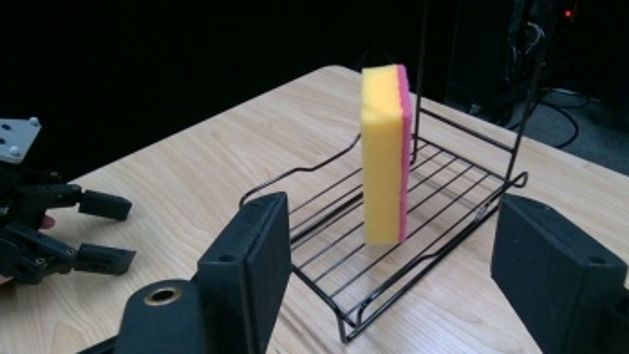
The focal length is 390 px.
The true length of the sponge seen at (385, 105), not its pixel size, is 12.3 cm.
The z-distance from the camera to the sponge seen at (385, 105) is 23.1 cm.
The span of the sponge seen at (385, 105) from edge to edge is 2.8 cm.
